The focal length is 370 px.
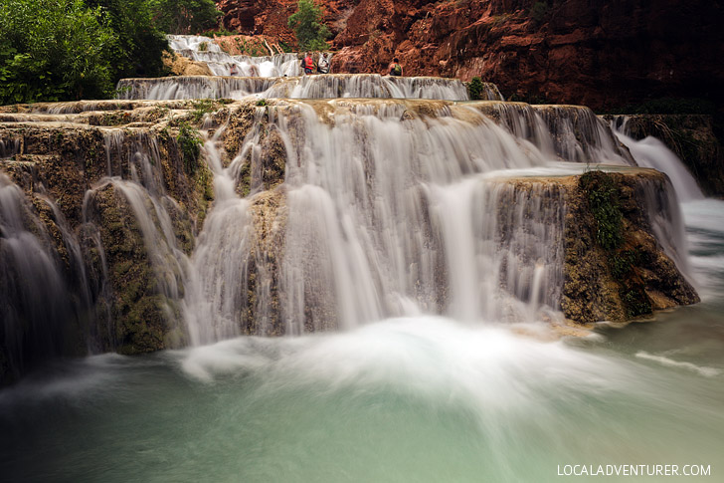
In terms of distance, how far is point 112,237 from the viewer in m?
5.00

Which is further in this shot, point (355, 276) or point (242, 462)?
point (355, 276)

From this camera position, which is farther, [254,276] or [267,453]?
[254,276]

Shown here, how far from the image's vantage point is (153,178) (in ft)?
18.2

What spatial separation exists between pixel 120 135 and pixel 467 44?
55.0 ft

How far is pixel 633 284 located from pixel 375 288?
3963mm

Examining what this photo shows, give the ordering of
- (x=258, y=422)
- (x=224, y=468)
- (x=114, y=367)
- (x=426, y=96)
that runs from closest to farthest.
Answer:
(x=224, y=468)
(x=258, y=422)
(x=114, y=367)
(x=426, y=96)

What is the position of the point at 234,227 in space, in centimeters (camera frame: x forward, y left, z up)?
(586, 202, 22)

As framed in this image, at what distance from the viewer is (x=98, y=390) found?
4.12 meters

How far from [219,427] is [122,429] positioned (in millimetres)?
914

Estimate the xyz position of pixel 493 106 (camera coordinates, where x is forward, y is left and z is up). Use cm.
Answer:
(868, -309, 317)

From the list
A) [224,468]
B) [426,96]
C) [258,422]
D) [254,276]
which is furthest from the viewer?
[426,96]

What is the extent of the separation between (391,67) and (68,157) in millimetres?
19758

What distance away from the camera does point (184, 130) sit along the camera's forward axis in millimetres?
6031

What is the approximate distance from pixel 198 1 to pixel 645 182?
36719mm

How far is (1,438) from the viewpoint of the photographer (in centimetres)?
339

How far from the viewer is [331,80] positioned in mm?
12531

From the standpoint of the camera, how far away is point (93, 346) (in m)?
4.80

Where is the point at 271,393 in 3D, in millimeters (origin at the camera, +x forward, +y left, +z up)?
(4137, 1006, -1701)

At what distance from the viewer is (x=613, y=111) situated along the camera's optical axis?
14609 mm

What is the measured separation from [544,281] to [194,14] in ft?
124

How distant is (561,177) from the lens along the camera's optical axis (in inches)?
243

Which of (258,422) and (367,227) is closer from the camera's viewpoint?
(258,422)
